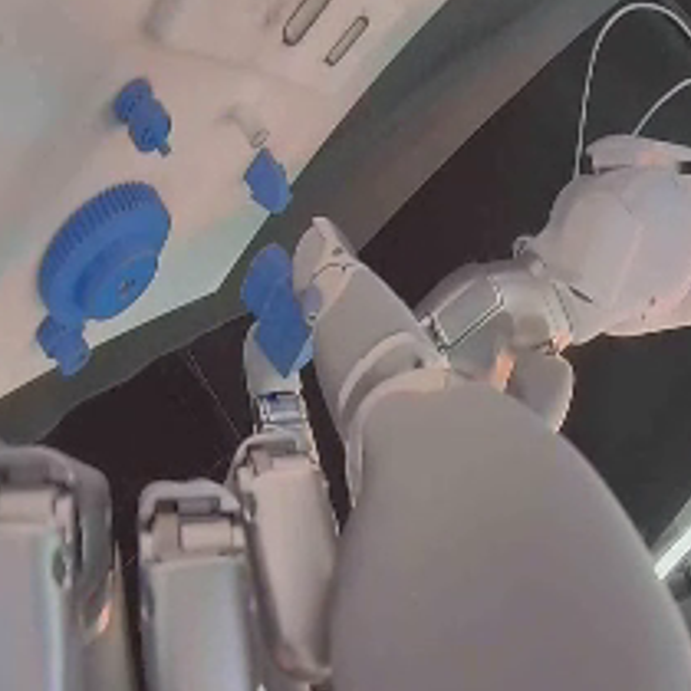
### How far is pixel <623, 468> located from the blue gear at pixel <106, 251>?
Estimated: 1285 millimeters.

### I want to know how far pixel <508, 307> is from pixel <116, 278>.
My estimate is 196 millimeters.

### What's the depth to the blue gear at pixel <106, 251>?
Estimated at 162 millimeters.

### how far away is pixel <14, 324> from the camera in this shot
The camera is 163 millimeters from pixel <14, 324>.

